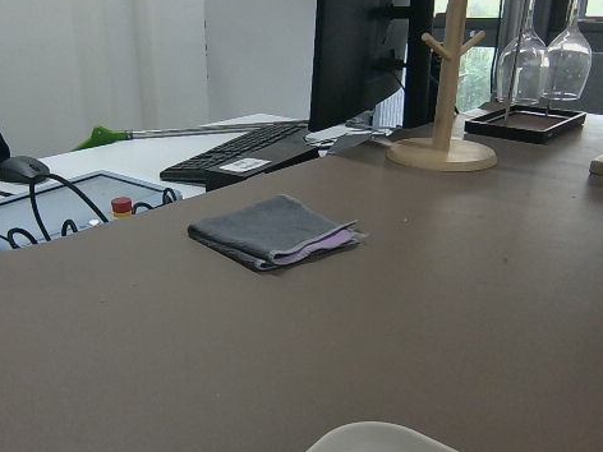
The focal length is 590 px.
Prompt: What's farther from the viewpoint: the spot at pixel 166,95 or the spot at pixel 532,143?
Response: My answer is the spot at pixel 166,95.

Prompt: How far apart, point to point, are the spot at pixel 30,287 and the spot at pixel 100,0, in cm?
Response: Approximately 230.1 cm.

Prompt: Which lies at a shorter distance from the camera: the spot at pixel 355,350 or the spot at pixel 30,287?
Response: The spot at pixel 355,350 is closer.

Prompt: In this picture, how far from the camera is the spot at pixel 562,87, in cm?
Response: I'd say 105.5 cm.

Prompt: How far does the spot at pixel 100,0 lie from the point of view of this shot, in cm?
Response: Somewhere near 244.7 cm.

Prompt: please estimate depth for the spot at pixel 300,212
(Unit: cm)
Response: Approximately 60.7 cm.

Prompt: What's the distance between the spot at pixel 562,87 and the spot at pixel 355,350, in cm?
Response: The distance is about 84.5 cm.

